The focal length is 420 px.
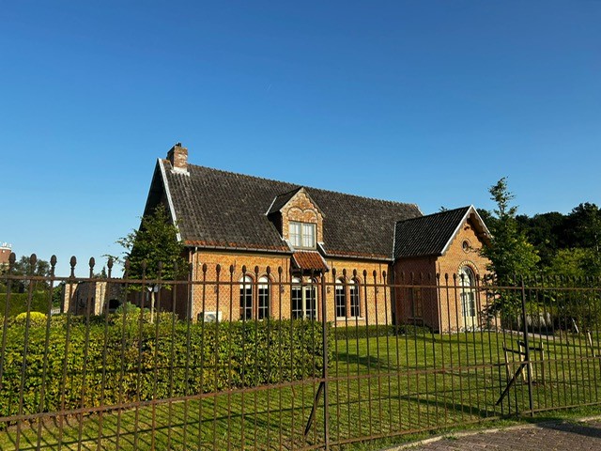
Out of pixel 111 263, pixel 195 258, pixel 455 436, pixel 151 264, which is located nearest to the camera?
pixel 111 263

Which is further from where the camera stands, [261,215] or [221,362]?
[261,215]

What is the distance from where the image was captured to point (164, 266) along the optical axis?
1569 centimetres

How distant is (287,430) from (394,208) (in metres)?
24.6

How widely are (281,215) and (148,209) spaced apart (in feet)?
23.7

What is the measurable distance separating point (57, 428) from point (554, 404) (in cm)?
953

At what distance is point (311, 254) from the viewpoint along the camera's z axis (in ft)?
72.9

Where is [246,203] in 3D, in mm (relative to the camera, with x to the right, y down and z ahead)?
(-2915, -1191, 22547)

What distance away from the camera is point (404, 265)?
24.8 m

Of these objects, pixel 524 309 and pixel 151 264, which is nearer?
pixel 524 309

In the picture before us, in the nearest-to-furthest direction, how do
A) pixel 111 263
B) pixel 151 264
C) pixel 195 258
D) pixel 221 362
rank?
pixel 111 263 < pixel 221 362 < pixel 151 264 < pixel 195 258

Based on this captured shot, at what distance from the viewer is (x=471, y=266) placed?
24469 millimetres

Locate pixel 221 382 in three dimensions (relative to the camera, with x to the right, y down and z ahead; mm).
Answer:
(-1839, 3645, 9680)

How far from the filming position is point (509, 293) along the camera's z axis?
1112cm

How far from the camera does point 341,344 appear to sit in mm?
16859

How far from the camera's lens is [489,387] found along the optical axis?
32.9ft

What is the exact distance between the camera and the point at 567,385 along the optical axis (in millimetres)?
10336

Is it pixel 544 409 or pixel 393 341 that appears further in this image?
pixel 393 341

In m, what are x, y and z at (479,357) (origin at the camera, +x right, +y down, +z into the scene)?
(5.82, 4.29, 13.58)

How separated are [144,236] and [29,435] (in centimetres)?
954

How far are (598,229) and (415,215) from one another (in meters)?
12.0

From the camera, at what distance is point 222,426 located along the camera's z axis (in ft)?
24.0

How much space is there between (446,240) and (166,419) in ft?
61.5
